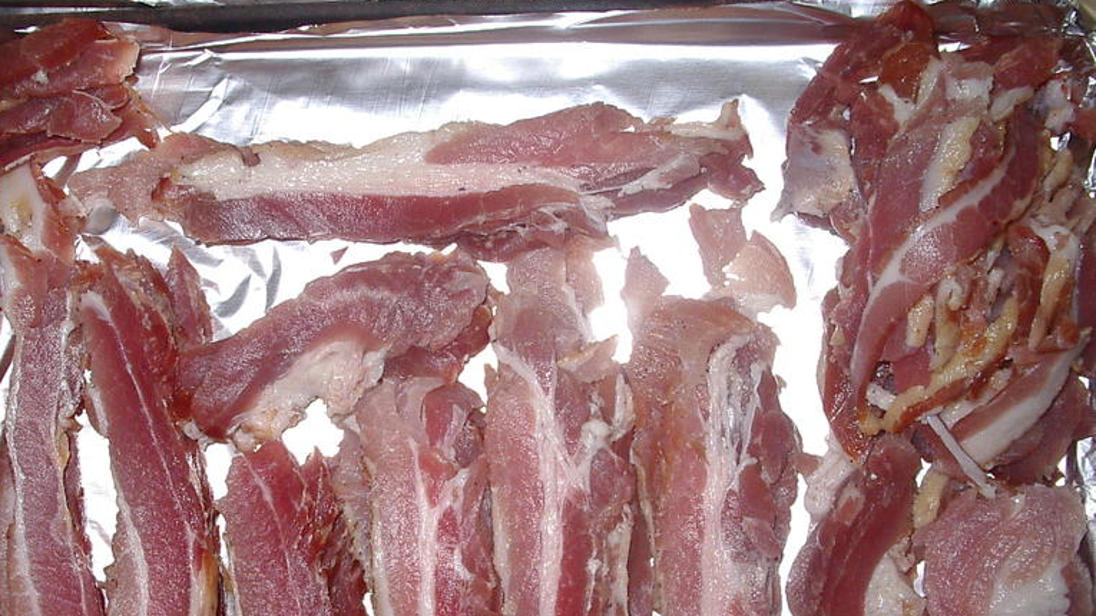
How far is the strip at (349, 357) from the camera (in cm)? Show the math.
Edges: (194, 428), (478, 266)
True size ≈ 11.5 cm
Size in the image = √((478 - 194)² + (428 - 266)²) = 327 px
Focal length ≈ 1410 px
Depth = focal length × true size / size in the image = 1410 × 11.5 / 327 = 49.6 cm
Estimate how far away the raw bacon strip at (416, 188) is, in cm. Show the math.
Edges: (78, 215), (749, 166)
True size ≈ 23.8 cm
Size in the image = √((749 - 78)² + (215 - 166)²) = 673 px
Depth = focal length × true size / size in the image = 1410 × 23.8 / 673 = 49.9 cm
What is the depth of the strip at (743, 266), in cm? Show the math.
Edges: (727, 208), (760, 313)
True size ≈ 3.9 cm
Size in the image = √((760 - 727)² + (313 - 208)²) = 110 px
Depth = focal length × true size / size in the image = 1410 × 3.9 / 110 = 50.0 cm
